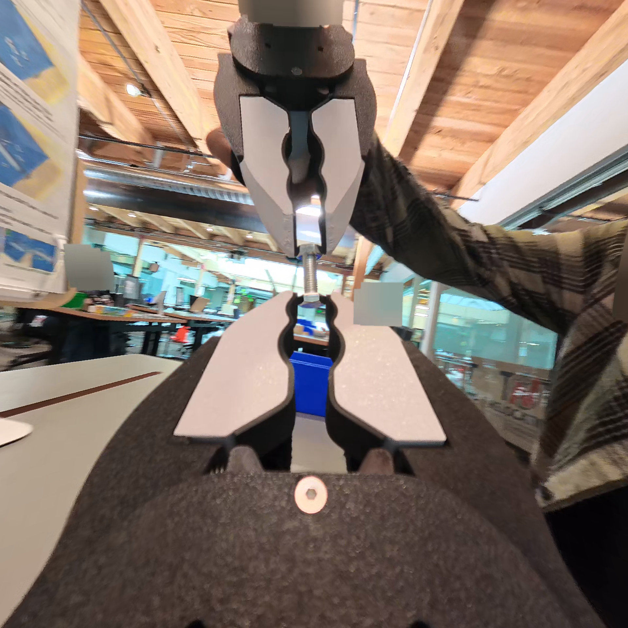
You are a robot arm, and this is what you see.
The spot at pixel (x=399, y=466) and the spot at pixel (x=11, y=596) differ in depth, and the closer of them is the spot at pixel (x=399, y=466).
Of the spot at pixel (x=62, y=327) and the spot at pixel (x=508, y=147), the one farther from the camera is the spot at pixel (x=508, y=147).
From the lens, the spot at pixel (x=464, y=101) is about 2.65 m away.
Of the two, the spot at pixel (x=565, y=83) and the spot at pixel (x=42, y=262), the farther is the spot at pixel (x=565, y=83).
Straight-line distance, the spot at pixel (x=508, y=147) to the spot at pixel (x=399, y=466): 3.88 m.
From the spot at pixel (x=11, y=596) to the spot at pixel (x=565, y=83) it is 3.69 m.
A straight line from the spot at pixel (x=42, y=262) to the spot at pixel (x=62, y=327) would be 2.35 m long.
